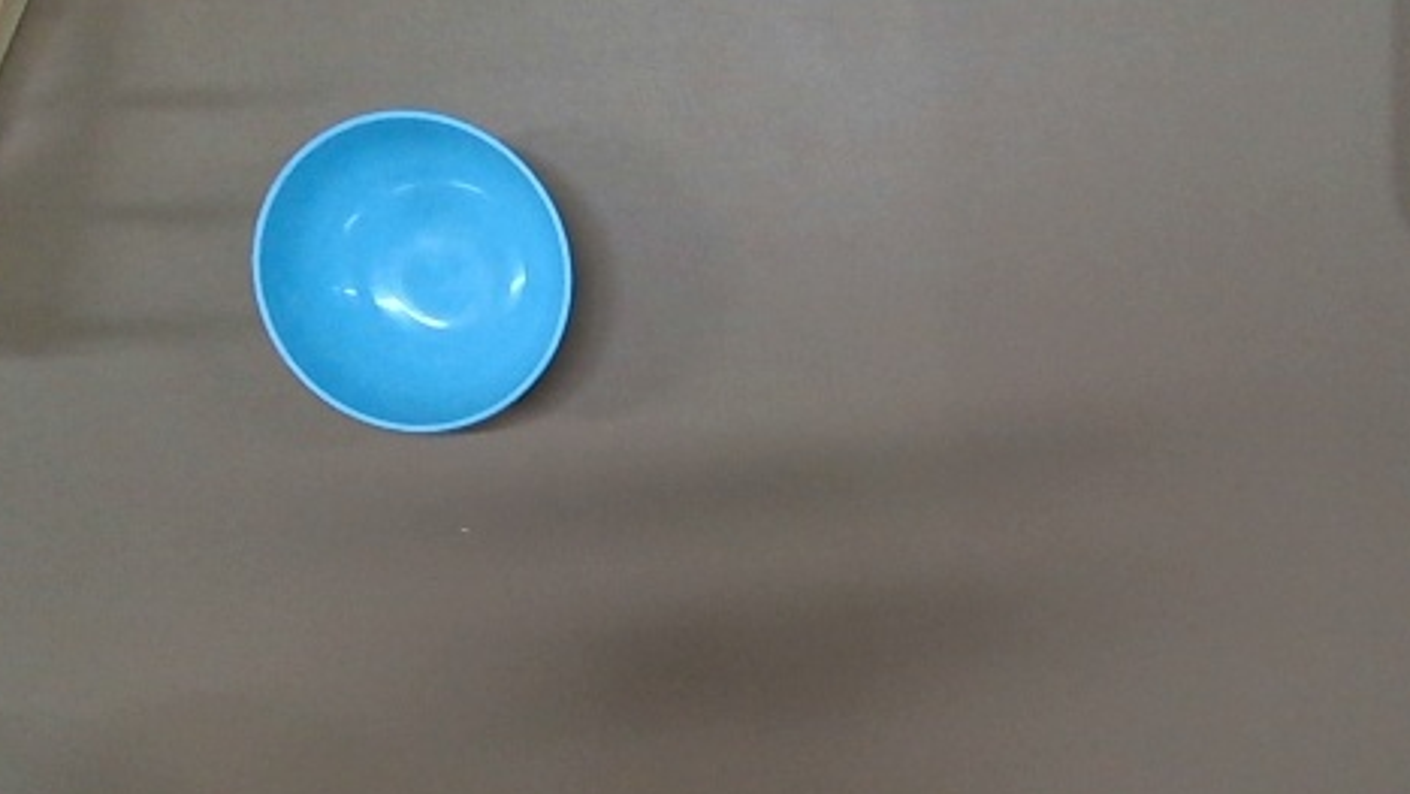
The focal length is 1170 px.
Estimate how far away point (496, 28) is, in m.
0.521
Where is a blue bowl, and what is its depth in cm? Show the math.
Location: (409, 246)
Edges: (413, 113), (413, 430)
Apparent size = 430 − 113 = 317 px
Actual size ≈ 13.5 cm
Depth = focal length × actual size / apparent size = 1170 × 13.5 / 317 = 49.8 cm
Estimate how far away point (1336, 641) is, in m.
0.582
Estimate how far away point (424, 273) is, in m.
0.530
